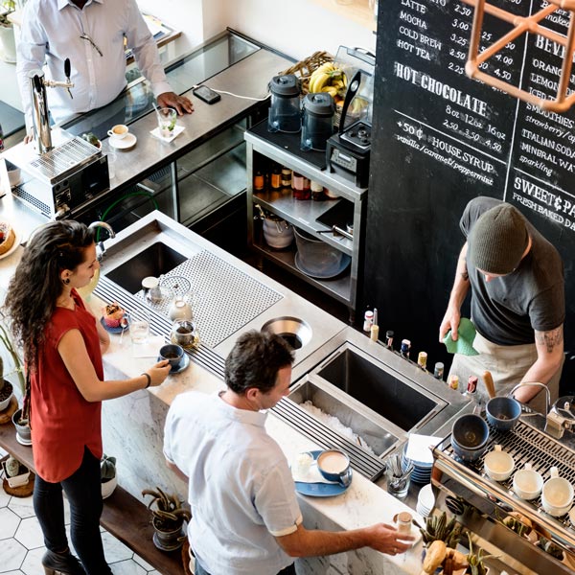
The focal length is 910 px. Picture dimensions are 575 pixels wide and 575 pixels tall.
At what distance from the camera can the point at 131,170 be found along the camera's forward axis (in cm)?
488

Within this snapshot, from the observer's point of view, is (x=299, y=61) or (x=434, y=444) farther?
(x=299, y=61)

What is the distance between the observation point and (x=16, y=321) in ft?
10.1

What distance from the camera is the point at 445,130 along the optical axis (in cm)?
417

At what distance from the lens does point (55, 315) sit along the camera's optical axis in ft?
10.0

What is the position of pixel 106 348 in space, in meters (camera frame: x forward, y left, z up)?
(3.60, 0.72, -0.24)

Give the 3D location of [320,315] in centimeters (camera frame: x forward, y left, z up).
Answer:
(395, -14, -12)

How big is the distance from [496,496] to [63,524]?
1.80m

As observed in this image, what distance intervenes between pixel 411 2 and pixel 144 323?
1815 mm

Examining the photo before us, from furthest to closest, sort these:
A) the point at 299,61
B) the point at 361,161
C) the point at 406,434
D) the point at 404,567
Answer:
1. the point at 299,61
2. the point at 361,161
3. the point at 406,434
4. the point at 404,567

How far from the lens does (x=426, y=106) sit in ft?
13.7

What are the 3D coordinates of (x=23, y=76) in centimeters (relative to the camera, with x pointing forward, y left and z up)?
(490, 143, 114)

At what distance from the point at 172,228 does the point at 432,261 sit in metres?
1.33

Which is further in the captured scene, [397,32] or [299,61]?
[299,61]

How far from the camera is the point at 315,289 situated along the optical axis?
556 centimetres

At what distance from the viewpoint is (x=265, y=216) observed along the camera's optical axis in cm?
546

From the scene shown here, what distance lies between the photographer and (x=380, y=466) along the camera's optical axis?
3314mm

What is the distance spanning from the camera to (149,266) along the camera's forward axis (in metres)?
4.30

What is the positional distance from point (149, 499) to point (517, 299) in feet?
5.96

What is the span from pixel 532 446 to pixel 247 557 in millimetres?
1014

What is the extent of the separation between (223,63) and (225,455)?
142 inches

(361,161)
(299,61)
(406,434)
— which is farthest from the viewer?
(299,61)

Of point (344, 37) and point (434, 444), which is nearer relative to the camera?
point (434, 444)
